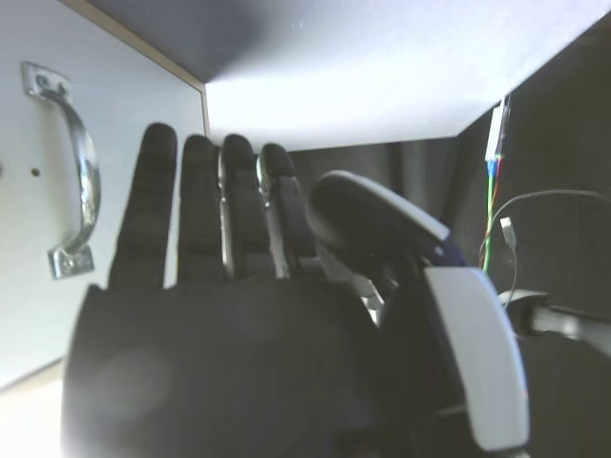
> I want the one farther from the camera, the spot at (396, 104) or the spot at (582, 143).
the spot at (582, 143)
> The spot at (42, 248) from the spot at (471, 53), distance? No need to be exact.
439 millimetres
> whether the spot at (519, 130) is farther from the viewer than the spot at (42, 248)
yes
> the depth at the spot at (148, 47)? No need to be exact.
298 millimetres
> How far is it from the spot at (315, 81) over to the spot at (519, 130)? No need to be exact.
645 millimetres
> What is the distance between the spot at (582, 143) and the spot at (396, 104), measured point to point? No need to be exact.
598 millimetres
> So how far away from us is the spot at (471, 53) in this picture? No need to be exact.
331 millimetres
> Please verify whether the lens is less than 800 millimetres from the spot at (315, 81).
yes
